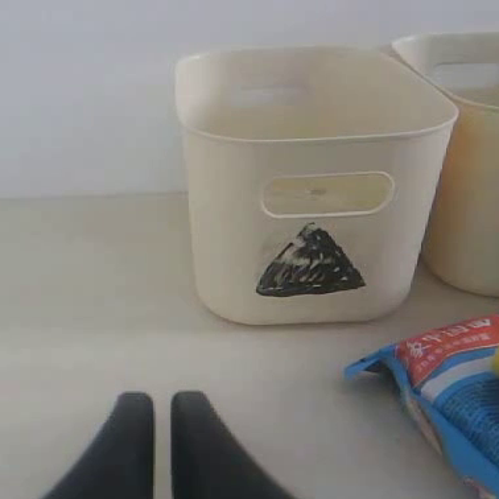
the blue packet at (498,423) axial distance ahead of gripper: 16.5 centimeters
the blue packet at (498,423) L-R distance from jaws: 15.5 centimeters right
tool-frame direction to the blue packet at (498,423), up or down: down
